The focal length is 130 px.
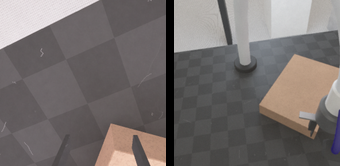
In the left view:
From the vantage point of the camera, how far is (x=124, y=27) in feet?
0.41

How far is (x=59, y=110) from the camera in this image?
152 millimetres

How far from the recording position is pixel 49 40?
5.39 inches

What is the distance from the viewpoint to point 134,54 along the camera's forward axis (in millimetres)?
128

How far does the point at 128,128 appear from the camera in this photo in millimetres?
142

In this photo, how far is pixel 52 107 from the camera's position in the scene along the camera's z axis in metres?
0.15

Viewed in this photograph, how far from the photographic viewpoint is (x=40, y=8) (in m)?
0.94

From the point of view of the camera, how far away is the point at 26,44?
141 millimetres
